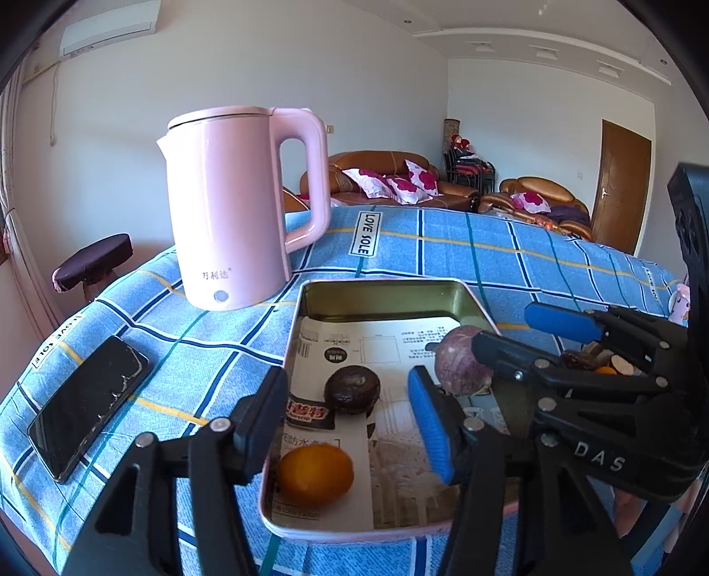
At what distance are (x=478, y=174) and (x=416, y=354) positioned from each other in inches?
151.97

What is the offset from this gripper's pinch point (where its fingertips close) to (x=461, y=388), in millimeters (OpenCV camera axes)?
(71, 18, 21)

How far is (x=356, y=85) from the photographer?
2.237 metres

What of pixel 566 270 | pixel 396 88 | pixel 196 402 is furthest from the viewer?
pixel 396 88

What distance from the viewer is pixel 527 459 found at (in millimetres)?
58

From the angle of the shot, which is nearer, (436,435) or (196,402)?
(436,435)

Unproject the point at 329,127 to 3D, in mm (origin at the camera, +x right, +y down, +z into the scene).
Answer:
(-179, -1746, 2292)

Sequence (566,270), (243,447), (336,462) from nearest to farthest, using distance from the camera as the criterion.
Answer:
1. (243,447)
2. (336,462)
3. (566,270)

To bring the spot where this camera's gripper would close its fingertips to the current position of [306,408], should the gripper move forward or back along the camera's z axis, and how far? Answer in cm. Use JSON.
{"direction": "forward", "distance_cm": 4.1}

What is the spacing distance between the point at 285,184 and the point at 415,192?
121.3 cm

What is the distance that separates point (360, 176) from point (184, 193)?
217.9 cm

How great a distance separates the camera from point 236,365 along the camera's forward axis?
19.9 cm

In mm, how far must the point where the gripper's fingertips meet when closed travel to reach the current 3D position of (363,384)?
40

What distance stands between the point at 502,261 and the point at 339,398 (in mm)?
308

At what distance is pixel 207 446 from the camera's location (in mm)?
64

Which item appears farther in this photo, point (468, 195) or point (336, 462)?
point (468, 195)

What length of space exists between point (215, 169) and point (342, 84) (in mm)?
2871

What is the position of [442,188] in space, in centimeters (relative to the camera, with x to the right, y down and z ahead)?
(117.5, -141.1, 299.7)

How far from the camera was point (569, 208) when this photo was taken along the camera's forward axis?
2354 millimetres

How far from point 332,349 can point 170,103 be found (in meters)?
2.220

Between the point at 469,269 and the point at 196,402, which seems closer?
the point at 196,402

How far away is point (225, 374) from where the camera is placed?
0.190 metres

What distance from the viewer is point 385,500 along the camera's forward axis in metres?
0.120

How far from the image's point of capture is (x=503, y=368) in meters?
0.110

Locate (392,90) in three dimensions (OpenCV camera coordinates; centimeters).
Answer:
(57.0, -264.8, 256.8)

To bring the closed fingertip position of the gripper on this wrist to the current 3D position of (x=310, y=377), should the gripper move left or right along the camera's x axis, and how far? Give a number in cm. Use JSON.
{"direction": "left", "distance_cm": 2.7}

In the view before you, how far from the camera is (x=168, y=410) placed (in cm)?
15.9
